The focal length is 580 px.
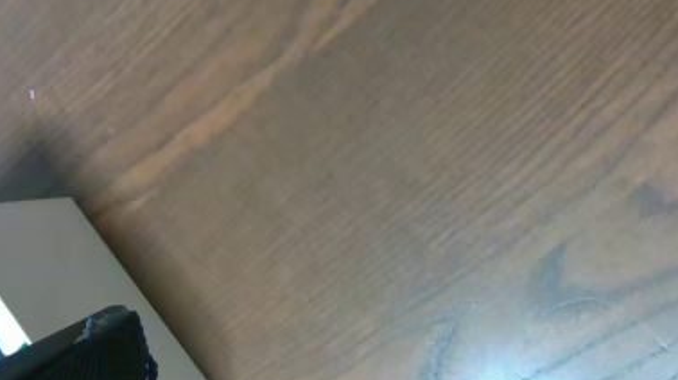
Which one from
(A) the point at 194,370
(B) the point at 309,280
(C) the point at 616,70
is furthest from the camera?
(A) the point at 194,370

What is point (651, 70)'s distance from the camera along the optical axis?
0.295 meters

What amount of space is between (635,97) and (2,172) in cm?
43.1

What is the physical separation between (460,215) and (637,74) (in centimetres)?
12.7

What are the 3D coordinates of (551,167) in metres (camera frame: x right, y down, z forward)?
(0.120, -0.012, 0.316)

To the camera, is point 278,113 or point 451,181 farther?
point 278,113

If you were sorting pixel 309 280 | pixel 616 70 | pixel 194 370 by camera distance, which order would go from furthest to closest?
pixel 194 370 → pixel 309 280 → pixel 616 70

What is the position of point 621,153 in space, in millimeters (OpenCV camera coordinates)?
(156, -20, 303)

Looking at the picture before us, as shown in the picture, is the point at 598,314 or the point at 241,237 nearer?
the point at 598,314

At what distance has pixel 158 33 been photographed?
15.81 inches

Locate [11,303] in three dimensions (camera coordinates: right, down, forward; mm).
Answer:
(-169, 59, 334)

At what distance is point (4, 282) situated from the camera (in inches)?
13.36

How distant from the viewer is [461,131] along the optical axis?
0.333 metres

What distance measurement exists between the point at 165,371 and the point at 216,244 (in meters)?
0.081

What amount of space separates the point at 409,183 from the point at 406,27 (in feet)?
0.307

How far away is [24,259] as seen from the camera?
0.361 metres

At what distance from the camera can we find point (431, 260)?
34.3cm

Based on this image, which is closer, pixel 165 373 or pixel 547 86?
pixel 547 86

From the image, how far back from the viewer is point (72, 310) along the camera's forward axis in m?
0.359

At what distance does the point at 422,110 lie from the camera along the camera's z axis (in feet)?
1.118

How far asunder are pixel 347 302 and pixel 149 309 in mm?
136

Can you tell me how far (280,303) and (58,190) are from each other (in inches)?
7.17

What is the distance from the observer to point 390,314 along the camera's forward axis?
0.354 meters
